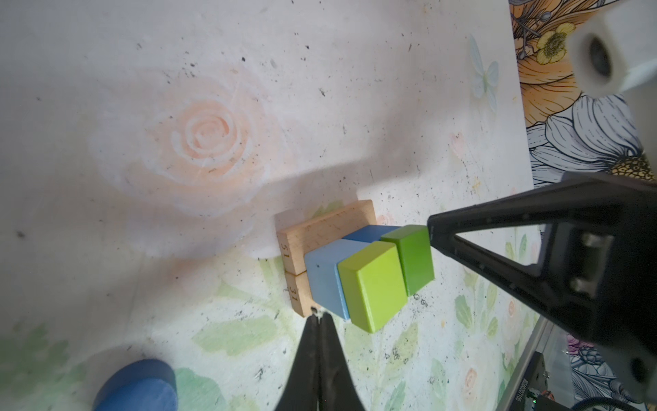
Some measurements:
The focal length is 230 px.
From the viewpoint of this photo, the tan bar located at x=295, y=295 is 14.1 cm away.
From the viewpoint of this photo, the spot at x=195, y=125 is 12.3 cm away.
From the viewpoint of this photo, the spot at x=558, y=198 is 10.8 cm away.
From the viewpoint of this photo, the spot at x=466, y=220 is 13.1 cm away.
